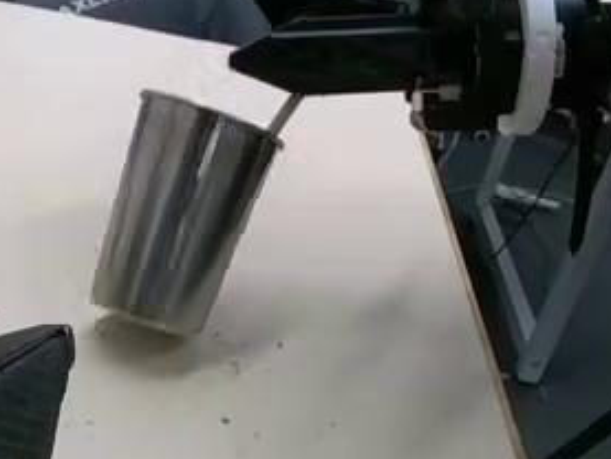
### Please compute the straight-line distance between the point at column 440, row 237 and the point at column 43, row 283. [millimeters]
233

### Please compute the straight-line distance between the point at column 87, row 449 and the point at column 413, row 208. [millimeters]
291

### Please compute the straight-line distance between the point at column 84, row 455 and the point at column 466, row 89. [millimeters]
196

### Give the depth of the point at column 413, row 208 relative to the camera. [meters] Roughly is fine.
0.53

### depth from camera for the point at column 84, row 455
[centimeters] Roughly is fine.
29

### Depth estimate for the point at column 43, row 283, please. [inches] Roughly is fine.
15

